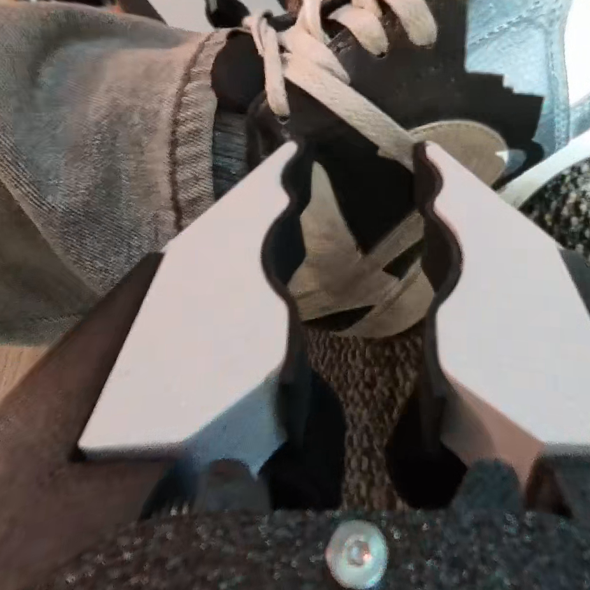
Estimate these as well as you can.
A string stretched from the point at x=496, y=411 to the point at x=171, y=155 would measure 12 cm.
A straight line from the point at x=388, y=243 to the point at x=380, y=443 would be 12 cm long.
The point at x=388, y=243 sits 17 cm from the camera.
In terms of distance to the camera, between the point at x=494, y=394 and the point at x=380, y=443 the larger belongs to the point at x=380, y=443.
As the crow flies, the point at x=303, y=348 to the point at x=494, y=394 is 3 cm.
